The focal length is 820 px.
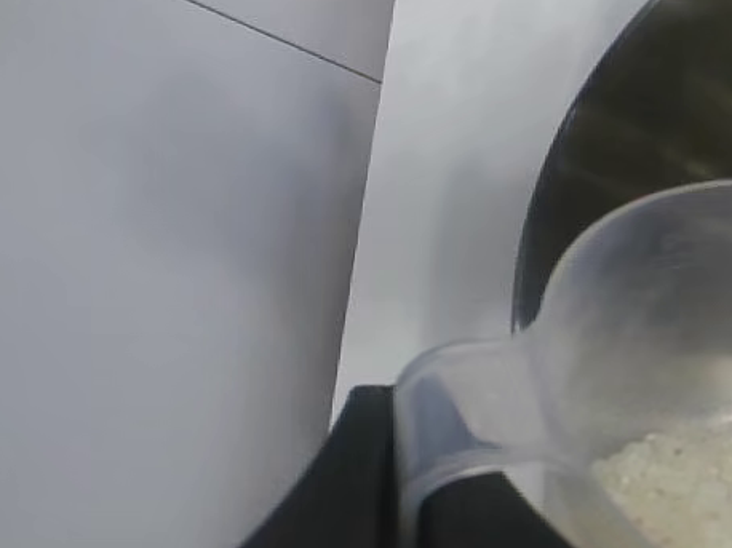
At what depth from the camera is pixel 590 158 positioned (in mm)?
251

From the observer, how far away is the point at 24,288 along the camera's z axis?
40.9cm

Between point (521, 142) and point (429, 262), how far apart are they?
3.38 inches

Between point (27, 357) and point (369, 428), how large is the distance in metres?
0.350

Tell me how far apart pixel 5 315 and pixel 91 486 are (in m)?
0.098

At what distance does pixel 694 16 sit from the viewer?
0.228 m

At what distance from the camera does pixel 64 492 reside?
423 mm

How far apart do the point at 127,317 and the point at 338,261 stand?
0.143 meters

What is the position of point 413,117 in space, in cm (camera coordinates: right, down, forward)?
(2.7, -8.9, 46.0)

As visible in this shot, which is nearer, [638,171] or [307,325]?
[638,171]

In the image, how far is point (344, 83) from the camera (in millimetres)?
534

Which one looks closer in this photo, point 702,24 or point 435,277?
point 702,24

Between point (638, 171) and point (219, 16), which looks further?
point (219, 16)

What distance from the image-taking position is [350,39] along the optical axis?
53.6 cm

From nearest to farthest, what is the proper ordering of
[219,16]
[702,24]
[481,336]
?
[702,24] → [481,336] → [219,16]

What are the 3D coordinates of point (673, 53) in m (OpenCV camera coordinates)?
(0.090, -0.065, 0.235)

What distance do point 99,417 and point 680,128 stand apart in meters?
0.321

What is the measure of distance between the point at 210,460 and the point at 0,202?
0.179m

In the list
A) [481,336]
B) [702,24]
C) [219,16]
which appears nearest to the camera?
[702,24]

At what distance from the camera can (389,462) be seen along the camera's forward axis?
9.8 centimetres

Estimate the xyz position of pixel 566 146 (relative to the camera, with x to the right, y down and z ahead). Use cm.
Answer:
(6.2, -4.0, 24.9)

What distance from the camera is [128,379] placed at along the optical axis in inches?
17.44

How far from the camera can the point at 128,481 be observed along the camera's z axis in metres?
0.443
